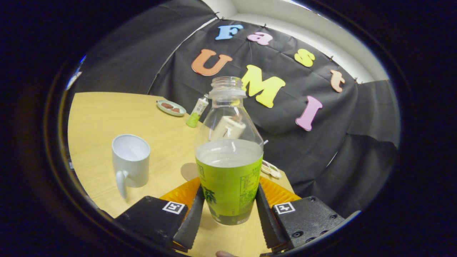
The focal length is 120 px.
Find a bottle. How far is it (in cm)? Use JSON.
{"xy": [229, 144], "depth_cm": 8.9}
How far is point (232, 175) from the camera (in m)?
0.085
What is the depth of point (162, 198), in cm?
7.5
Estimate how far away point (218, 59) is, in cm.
78.8
